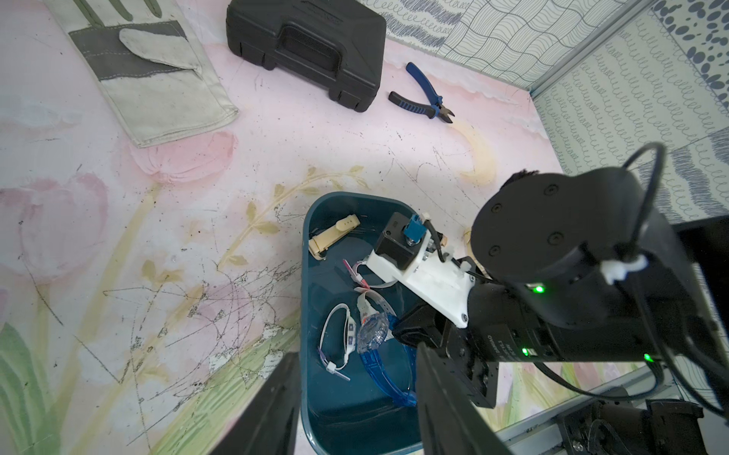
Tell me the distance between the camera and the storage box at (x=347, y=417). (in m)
Depth: 0.275 m.
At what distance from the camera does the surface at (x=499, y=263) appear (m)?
Around 0.130 m.
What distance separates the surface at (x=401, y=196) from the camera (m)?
0.425 m.
